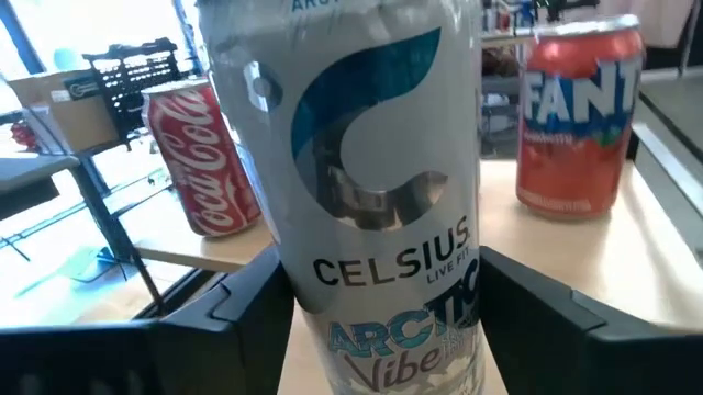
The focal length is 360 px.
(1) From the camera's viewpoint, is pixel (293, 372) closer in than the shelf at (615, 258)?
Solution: no
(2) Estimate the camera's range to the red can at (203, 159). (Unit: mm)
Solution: It's 250 millimeters away.
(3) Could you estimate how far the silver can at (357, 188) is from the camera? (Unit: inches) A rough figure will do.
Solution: The silver can at (357, 188) sits about 3 inches away.
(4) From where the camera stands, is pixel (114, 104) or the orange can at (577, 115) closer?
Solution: The orange can at (577, 115) is closer to the camera.
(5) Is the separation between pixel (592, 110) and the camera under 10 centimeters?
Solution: no
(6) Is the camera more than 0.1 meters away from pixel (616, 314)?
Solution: no
